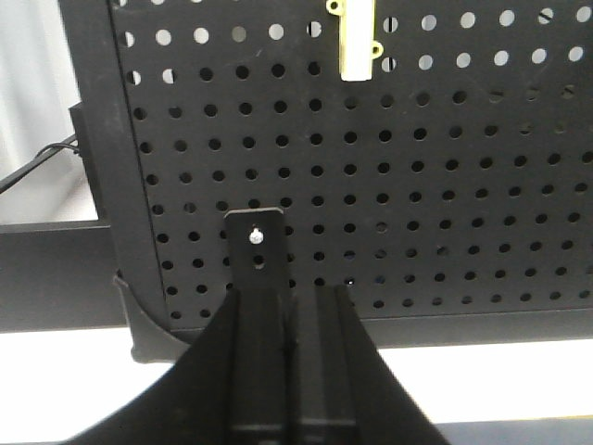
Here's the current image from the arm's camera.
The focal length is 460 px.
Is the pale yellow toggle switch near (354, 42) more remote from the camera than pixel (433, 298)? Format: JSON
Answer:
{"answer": false}
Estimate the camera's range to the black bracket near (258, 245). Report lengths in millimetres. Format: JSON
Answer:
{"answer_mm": 226}
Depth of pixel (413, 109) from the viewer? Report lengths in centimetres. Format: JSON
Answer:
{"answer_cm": 20.4}
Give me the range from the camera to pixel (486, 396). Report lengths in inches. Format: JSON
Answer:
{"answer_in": 9.4}
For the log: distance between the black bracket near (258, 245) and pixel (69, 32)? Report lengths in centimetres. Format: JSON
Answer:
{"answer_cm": 12.4}
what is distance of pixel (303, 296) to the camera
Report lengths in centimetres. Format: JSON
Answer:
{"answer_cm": 10.4}
